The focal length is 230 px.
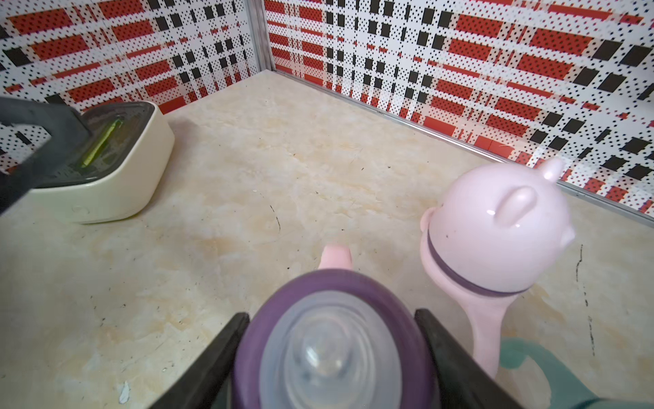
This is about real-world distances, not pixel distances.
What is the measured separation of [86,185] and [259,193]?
0.670ft

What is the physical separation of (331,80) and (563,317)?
61.4cm

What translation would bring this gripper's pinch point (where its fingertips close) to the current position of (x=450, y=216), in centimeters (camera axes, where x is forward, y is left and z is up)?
(4.6, -7.4, 4.2)

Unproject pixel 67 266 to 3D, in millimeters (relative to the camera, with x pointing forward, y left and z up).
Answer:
(285, 327, -76)

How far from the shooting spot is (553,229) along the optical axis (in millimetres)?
113

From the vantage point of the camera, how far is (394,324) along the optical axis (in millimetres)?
77

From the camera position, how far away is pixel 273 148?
43.9 cm

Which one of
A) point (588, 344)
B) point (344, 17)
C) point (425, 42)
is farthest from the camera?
point (344, 17)

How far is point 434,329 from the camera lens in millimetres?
81

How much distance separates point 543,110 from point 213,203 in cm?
56.7

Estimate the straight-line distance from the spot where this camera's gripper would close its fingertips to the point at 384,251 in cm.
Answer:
22.7

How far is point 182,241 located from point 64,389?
15.5 centimetres

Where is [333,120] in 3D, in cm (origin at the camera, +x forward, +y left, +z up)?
(50.0, -1.0, 16.3)

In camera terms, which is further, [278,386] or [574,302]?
[574,302]

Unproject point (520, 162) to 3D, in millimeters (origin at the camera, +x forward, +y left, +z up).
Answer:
(448, -375, 71)

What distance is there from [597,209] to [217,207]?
1.934 ft

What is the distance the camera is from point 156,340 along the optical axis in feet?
0.779

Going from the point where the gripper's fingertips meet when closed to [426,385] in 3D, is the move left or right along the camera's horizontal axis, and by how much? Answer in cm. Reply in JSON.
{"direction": "right", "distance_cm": 2.9}

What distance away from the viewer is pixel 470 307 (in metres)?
0.149

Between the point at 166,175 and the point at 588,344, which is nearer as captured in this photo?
the point at 588,344

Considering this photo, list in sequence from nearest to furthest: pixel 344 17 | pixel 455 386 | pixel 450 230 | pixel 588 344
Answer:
pixel 455 386 → pixel 450 230 → pixel 588 344 → pixel 344 17

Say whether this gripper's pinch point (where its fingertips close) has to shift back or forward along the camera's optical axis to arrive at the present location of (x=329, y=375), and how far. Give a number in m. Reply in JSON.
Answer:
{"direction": "back", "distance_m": 0.028}

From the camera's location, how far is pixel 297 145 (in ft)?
1.464

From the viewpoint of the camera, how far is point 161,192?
1.195ft

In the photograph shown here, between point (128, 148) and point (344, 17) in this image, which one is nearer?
point (128, 148)

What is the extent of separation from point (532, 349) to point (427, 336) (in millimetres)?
129

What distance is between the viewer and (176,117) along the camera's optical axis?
497 mm
